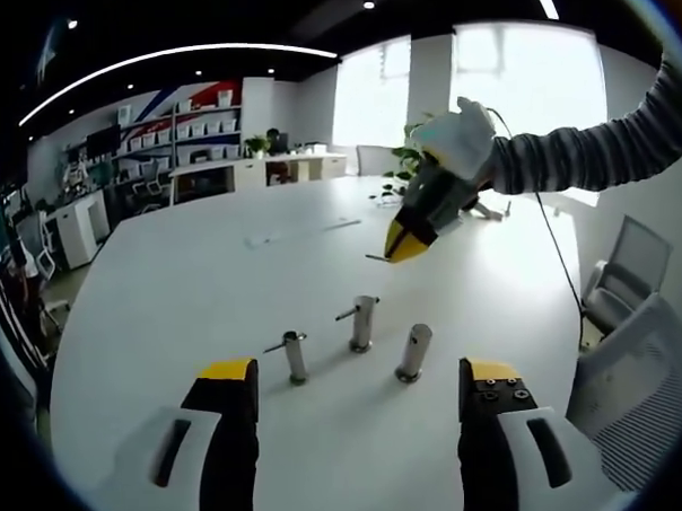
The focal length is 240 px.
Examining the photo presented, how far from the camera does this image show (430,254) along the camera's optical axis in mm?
474

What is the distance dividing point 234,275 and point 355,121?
158.53 inches

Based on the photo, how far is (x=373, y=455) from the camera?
144mm

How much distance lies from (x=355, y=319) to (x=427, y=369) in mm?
98

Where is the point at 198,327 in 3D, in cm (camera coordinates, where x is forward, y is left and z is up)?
(26.4, 18.8, -9.4)

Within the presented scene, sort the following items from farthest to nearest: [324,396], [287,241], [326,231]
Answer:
1. [326,231]
2. [287,241]
3. [324,396]

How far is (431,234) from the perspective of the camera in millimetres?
251

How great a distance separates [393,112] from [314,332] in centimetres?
355.3

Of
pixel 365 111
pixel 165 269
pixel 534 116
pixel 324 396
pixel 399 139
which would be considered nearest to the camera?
pixel 324 396

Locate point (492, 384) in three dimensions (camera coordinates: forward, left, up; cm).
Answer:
(7.1, -6.0, -5.2)

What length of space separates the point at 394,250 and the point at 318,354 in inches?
5.84

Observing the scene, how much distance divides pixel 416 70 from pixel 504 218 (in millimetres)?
2665

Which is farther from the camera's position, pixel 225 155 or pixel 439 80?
pixel 225 155

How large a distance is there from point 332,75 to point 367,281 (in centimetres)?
497.1

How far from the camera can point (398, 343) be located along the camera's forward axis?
10.35 inches

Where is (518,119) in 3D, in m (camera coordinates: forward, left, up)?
(1.629, -1.782, 1.401)

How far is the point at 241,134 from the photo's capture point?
4.362 meters

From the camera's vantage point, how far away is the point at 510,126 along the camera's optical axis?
1.733 m

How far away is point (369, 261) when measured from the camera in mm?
443

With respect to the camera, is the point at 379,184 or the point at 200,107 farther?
the point at 200,107

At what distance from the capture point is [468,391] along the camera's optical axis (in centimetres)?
7.5

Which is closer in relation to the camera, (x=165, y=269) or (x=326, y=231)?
(x=165, y=269)

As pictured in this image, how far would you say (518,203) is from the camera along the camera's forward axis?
115.9 cm
